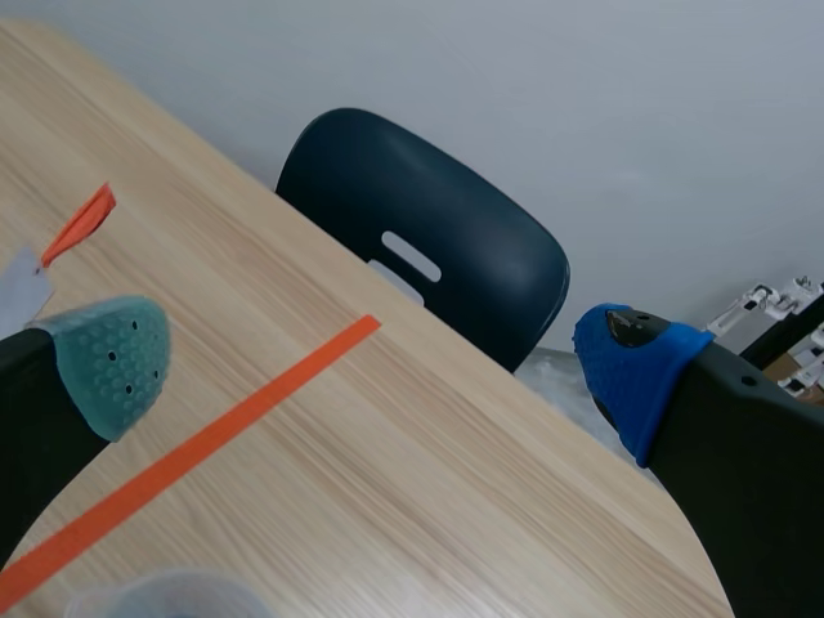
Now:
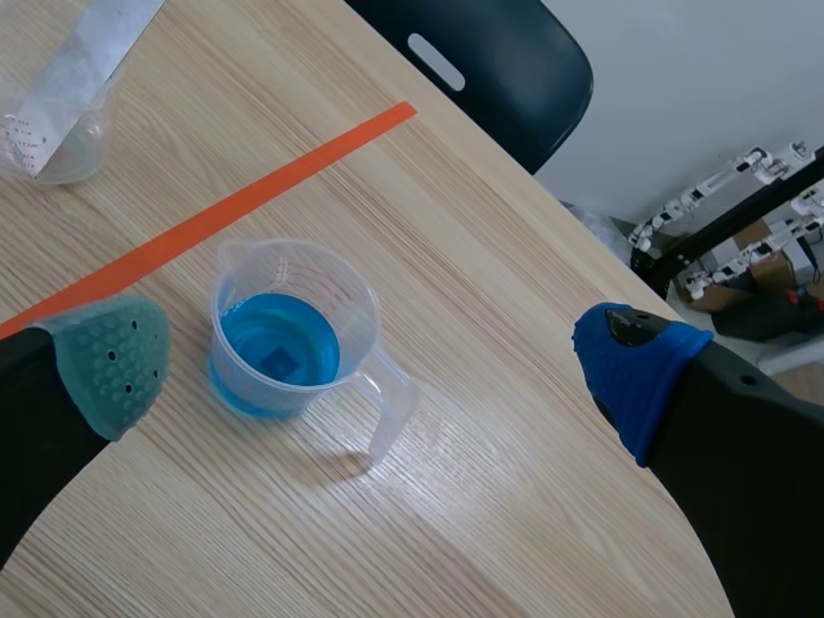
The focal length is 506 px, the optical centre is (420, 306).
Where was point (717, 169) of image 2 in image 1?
[724, 308]
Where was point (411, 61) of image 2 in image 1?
[382, 261]
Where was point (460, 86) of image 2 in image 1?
[436, 278]
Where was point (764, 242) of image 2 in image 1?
[794, 378]
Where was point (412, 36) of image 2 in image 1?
[385, 234]
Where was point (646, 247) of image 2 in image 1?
hidden
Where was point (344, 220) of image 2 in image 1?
[288, 474]
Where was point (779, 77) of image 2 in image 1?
[764, 220]
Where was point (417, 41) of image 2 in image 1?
[390, 238]
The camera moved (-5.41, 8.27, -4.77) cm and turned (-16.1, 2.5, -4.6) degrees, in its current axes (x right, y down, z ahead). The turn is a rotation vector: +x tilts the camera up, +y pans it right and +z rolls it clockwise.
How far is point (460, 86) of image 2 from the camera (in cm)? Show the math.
In image 1: (436, 278)
Lens distortion: small
With the camera's turn undone = (436, 278) rotated by (16.1, -2.5, 4.6) degrees = (422, 130)
Shift in y = 130 - 86 = 44 px
Pixels from centre = 130 - 306 = -176 px
Depth = (focal length · move down - pixels from centre · move ahead) / shift = (506 · 8.27 - (-176) · (-4.77)) / 44 = (4184.62 - 839.52) / 44 = 3345.1 / 44 = 76.0 cm
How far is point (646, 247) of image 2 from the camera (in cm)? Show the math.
In image 1: hidden, so can't triangulate
Depth ≈ 186.8 cm
